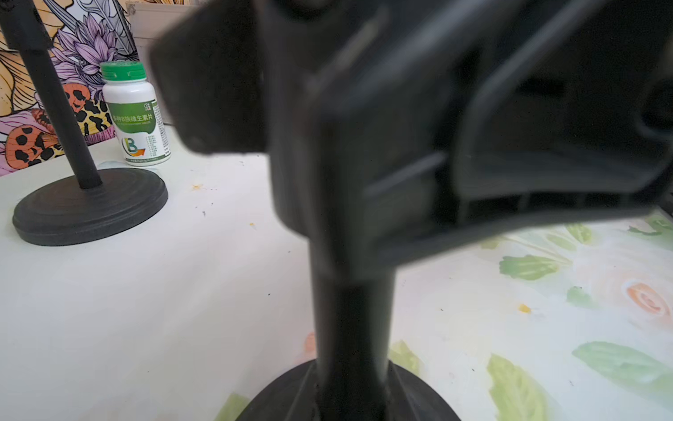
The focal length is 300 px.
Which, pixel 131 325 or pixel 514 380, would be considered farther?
pixel 131 325

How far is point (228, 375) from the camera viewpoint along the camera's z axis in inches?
6.55

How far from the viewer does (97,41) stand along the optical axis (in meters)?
0.48

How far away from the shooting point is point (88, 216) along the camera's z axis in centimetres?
27.0

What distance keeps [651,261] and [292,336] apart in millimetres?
303

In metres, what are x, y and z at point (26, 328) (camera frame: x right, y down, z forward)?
(-0.188, 0.068, 0.195)

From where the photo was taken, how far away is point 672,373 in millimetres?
159

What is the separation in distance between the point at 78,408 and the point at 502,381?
0.22 metres

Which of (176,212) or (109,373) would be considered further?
(176,212)

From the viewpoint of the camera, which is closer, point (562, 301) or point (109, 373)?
point (109, 373)

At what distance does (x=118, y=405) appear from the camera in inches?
6.11

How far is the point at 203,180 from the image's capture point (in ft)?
1.19

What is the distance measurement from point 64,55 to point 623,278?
2.280ft

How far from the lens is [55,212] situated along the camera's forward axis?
272mm

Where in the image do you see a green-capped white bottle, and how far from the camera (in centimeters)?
[132,118], 36.4 centimeters

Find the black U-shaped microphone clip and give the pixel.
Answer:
(352, 112)

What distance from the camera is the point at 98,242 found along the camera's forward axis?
0.27 metres

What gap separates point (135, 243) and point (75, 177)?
99 mm

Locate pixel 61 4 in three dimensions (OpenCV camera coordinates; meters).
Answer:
(-0.372, -0.262, 0.430)
